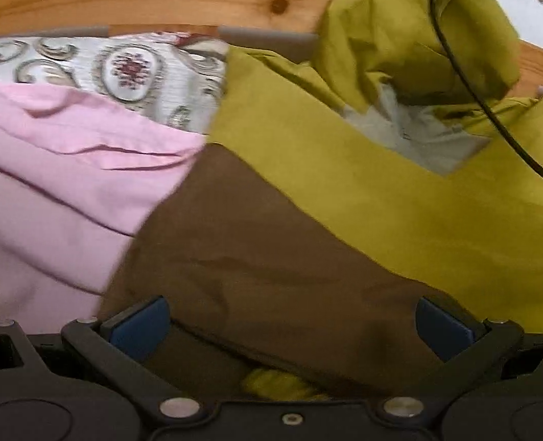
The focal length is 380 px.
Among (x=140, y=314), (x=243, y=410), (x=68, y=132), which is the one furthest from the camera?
(x=68, y=132)

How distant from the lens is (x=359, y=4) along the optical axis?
31.7 centimetres

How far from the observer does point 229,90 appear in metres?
0.315

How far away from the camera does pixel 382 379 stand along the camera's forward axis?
0.512ft

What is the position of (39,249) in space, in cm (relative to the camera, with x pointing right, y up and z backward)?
(-11.7, -1.5, -16.7)

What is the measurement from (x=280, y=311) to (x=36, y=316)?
12.0cm

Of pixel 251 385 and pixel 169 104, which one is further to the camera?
pixel 169 104

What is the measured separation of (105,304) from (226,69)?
9.91 inches

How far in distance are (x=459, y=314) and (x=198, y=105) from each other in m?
0.276

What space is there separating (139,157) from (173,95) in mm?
81

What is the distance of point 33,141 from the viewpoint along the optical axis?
0.190m

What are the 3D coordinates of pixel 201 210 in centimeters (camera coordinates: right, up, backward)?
(-4.1, 0.5, -22.0)

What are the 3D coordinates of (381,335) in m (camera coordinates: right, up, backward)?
(0.053, -0.056, -0.175)

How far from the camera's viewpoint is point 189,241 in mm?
205

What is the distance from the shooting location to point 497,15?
0.338 meters

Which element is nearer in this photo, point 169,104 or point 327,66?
point 169,104

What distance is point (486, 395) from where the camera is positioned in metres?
0.057

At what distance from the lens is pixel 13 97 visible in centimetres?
20.0

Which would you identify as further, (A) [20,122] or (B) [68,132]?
(B) [68,132]

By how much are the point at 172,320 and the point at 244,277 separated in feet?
0.146

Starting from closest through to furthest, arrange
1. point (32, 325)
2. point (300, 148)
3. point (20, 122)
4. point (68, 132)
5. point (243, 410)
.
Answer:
1. point (243, 410)
2. point (32, 325)
3. point (20, 122)
4. point (68, 132)
5. point (300, 148)

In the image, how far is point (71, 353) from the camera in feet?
0.275

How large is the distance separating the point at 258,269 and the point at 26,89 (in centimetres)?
19.6
